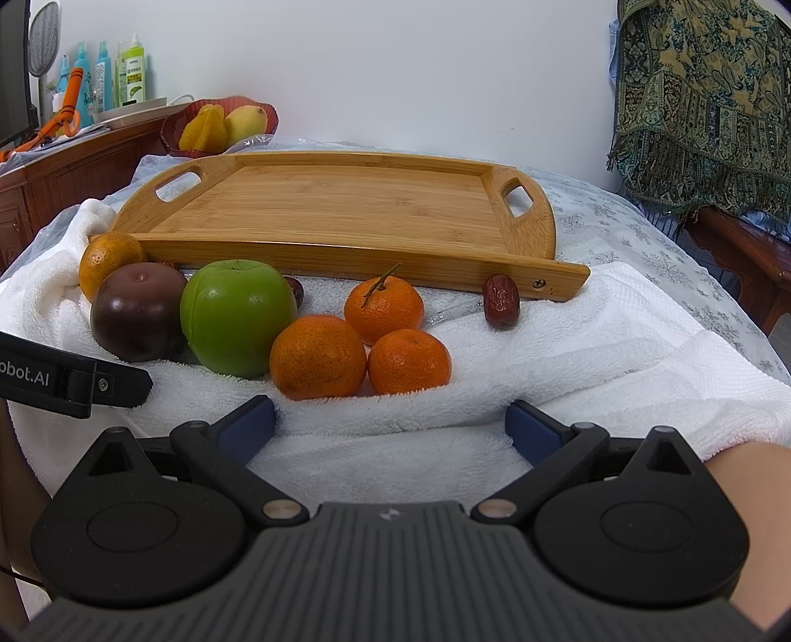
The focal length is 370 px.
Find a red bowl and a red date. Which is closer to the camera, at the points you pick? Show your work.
Red bowl: pixel (177, 121), depth ≈ 52.4 cm
Red date: pixel (501, 293), depth ≈ 19.4 cm
Compare the depths: 19.4 < 52.4
Closer to the camera: red date
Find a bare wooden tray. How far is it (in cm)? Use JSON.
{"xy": [344, 215], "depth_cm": 28.9}
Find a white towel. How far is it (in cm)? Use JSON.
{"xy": [619, 357], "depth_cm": 16.8}
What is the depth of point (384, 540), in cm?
5.0
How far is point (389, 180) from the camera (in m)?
0.37
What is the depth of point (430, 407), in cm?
13.8
